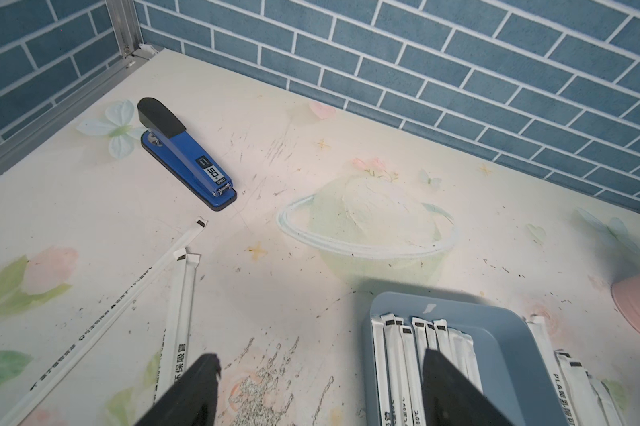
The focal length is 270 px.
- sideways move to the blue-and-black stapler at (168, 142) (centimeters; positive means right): -17.9
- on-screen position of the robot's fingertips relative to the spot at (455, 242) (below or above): below
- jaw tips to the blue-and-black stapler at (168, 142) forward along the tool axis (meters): 0.254
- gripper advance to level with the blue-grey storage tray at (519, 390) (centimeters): 10.7
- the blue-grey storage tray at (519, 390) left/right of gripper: right
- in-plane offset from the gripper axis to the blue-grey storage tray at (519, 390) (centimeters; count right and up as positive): (21.1, -20.4)
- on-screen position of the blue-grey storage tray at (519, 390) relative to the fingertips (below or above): below
